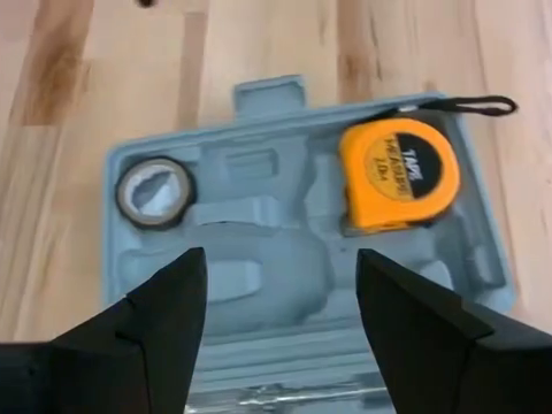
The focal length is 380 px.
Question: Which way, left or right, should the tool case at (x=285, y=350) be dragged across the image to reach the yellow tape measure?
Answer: right

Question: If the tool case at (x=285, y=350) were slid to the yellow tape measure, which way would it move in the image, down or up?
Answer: up

